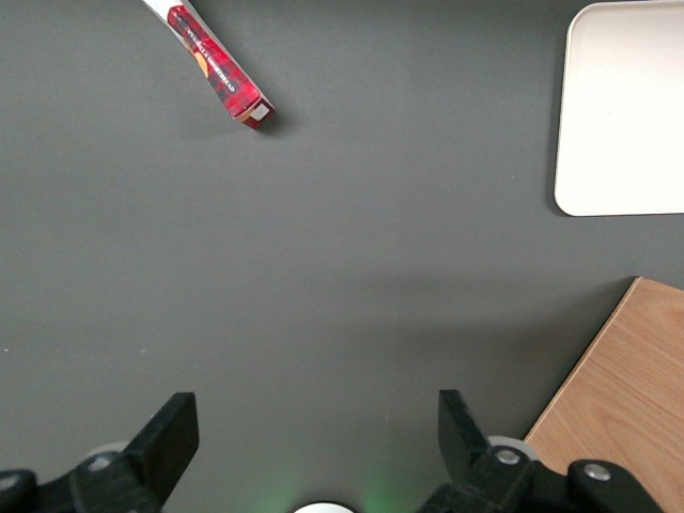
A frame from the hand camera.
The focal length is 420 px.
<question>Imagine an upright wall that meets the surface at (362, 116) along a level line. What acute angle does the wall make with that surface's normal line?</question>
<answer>Roughly 0 deg</answer>
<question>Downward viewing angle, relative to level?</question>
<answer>Roughly 78 deg</answer>
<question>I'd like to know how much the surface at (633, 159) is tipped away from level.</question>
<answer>Roughly 1 deg</answer>
